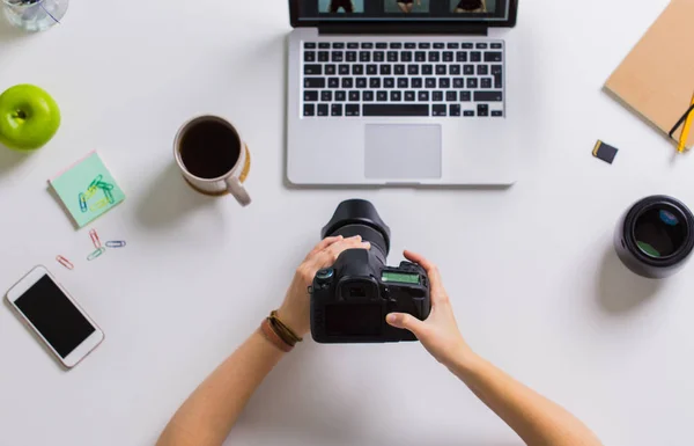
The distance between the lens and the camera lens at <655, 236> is 1.35 m.
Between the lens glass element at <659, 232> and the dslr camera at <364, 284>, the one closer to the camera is the dslr camera.
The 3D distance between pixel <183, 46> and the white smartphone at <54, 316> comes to 0.39 m.
